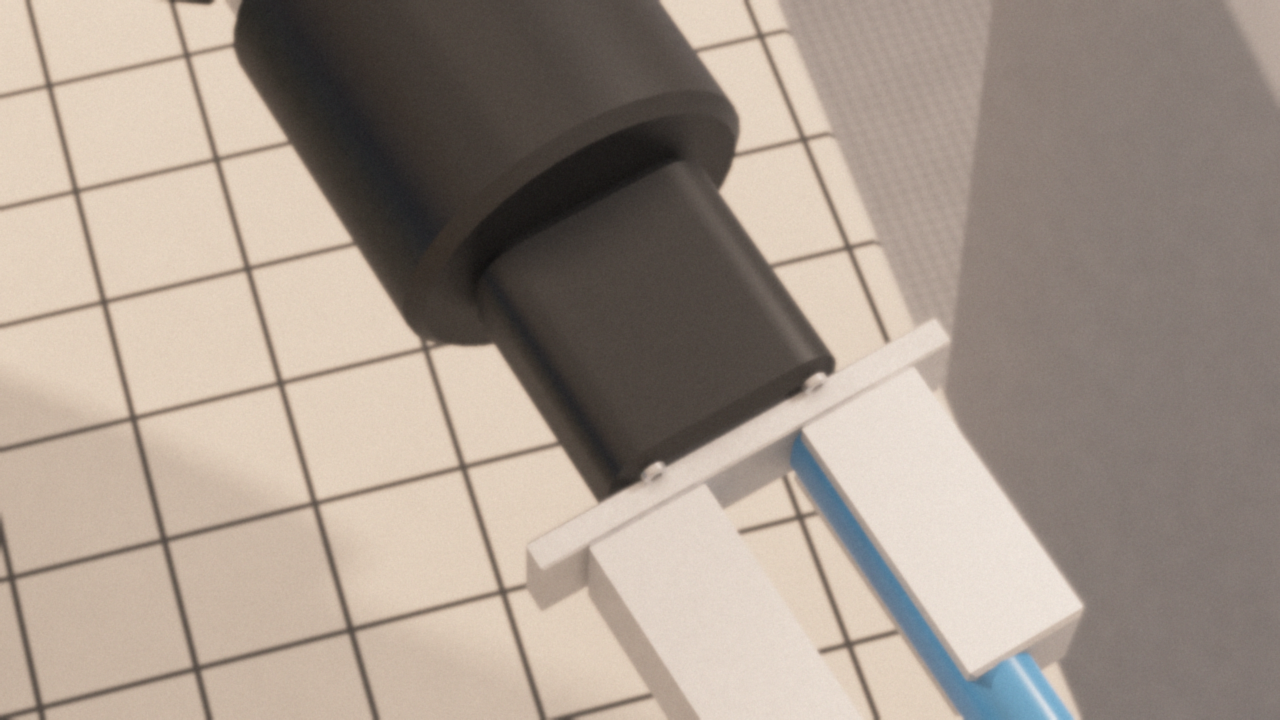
Which of these two is further from the camera: the spot at pixel (95, 252), the spot at pixel (1058, 45)? Reply in plain English. Answer: The spot at pixel (1058, 45) is the more distant one.
Which of these two is further from the camera: the spot at pixel (1013, 191), the spot at pixel (597, 338)? Reply in plain English. Answer: The spot at pixel (1013, 191) is the more distant one.
Which of these two is further from the camera: the spot at pixel (300, 23), the spot at pixel (733, 180)? Reply in plain English. Answer: The spot at pixel (733, 180) is the more distant one.
Depth to the spot at pixel (967, 603), please. Give it in cm. Reply in plain English. Answer: Roughly 59.7 centimetres from the viewpoint.
what's the real distance the spot at pixel (1058, 45) to the spot at pixel (300, 23)
Give it in cm. Reply in plain English. Answer: The distance is about 85.8 centimetres.
How far do you reckon the spot at pixel (1013, 191) is from the spot at pixel (95, 252) (cm)? Reply in plain English. Answer: Best guess: 73.9 centimetres.
